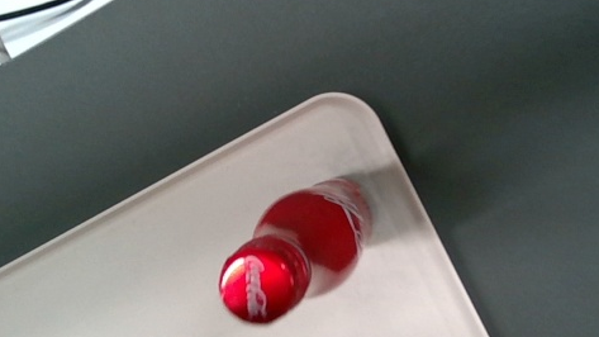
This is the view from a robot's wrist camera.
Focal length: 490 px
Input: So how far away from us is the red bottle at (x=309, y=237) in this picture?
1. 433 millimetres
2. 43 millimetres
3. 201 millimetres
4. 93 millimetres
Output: 3. 201 millimetres
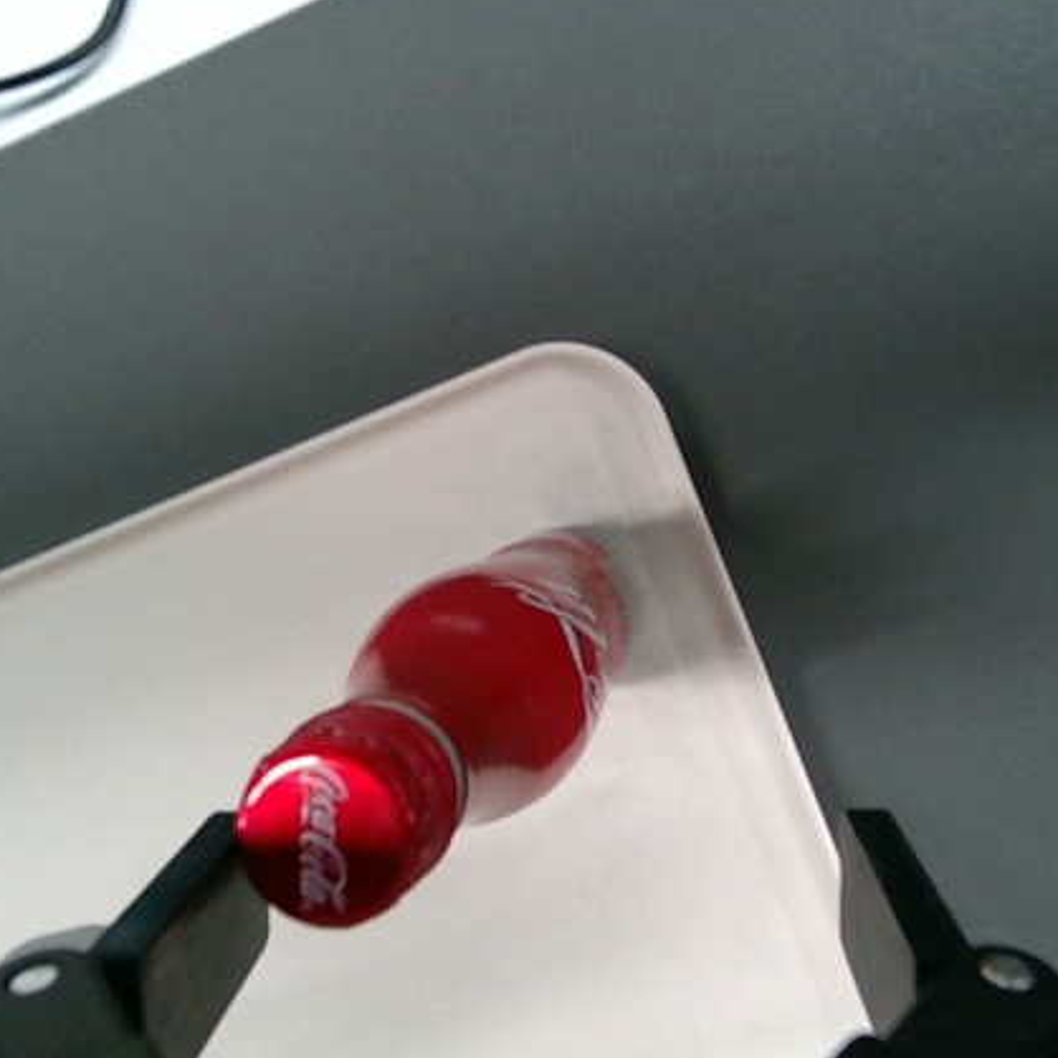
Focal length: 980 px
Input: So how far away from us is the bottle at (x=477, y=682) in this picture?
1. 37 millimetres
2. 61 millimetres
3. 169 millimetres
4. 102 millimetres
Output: 3. 169 millimetres
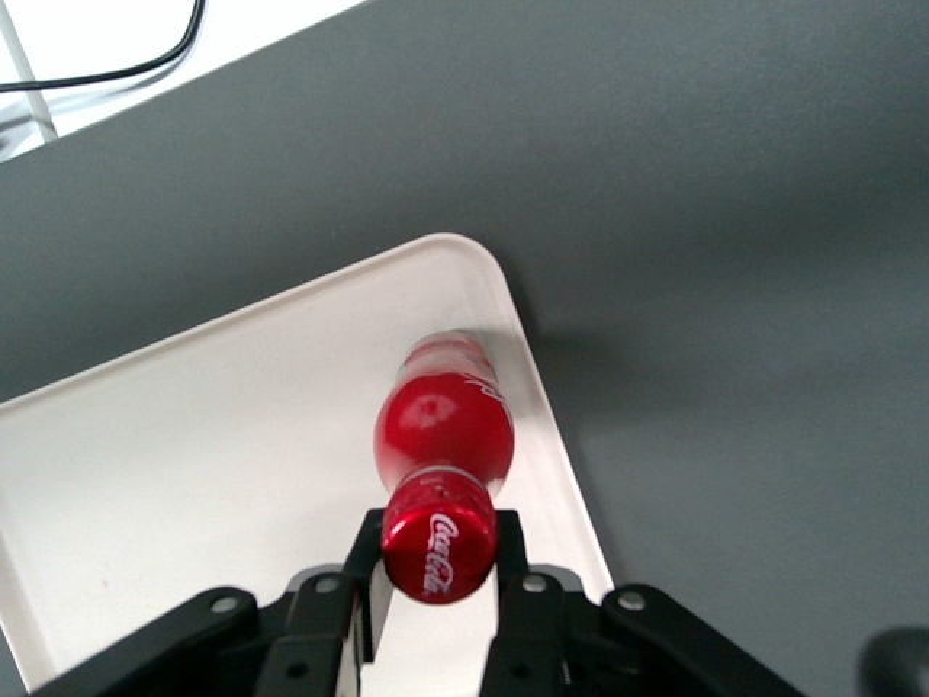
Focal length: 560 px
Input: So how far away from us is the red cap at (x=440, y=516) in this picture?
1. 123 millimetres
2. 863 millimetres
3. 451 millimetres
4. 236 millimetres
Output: 1. 123 millimetres
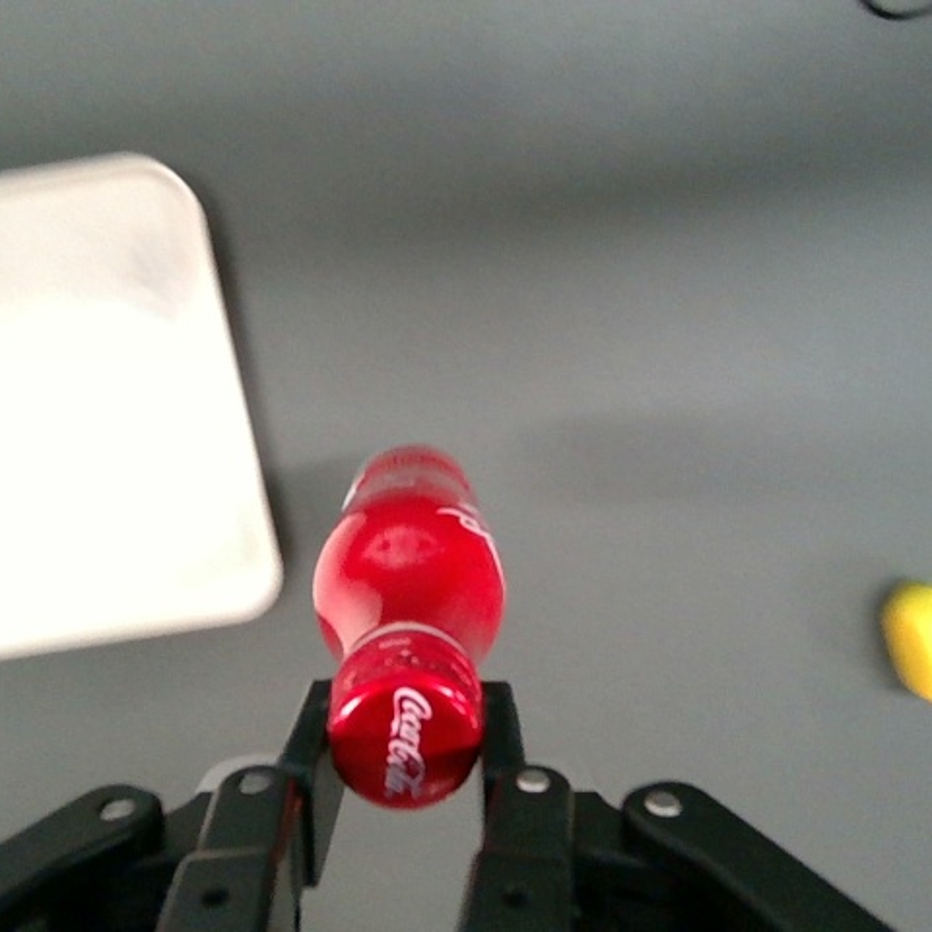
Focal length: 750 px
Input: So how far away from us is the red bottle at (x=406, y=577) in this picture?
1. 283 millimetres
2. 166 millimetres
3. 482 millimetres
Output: 2. 166 millimetres
